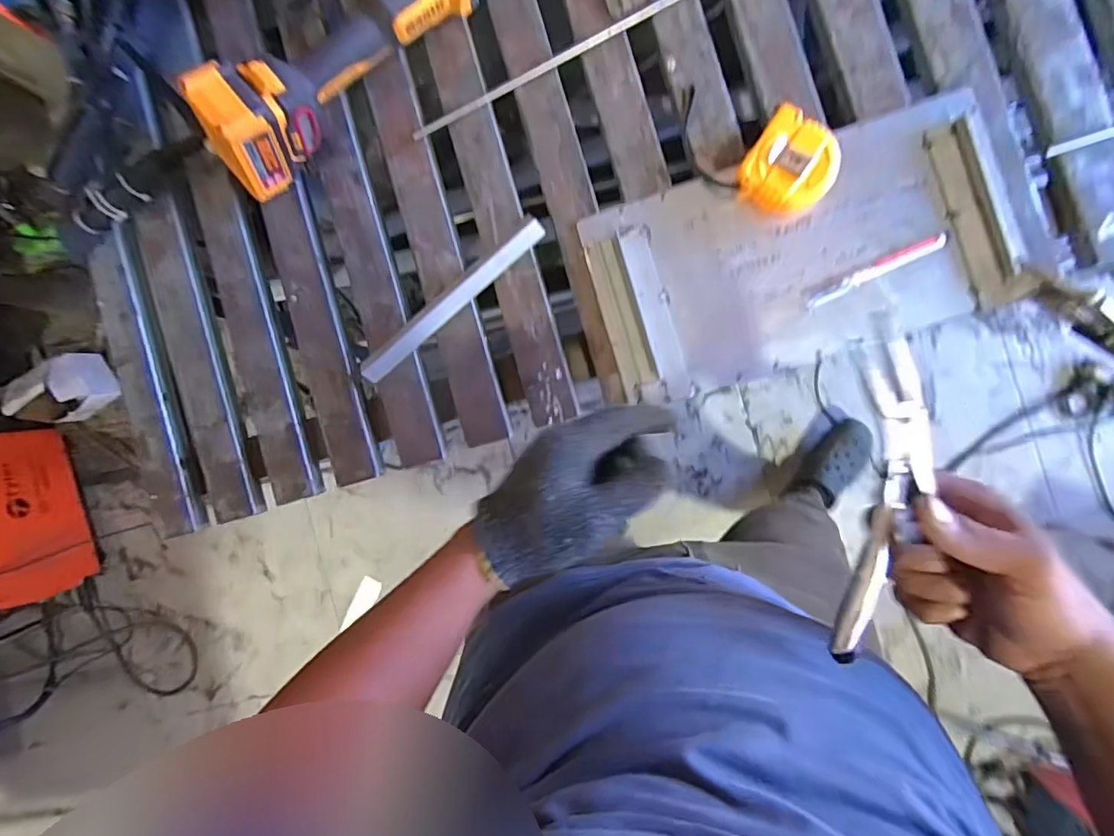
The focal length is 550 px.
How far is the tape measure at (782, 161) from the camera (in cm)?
51.3
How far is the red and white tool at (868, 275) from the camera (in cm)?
51.7
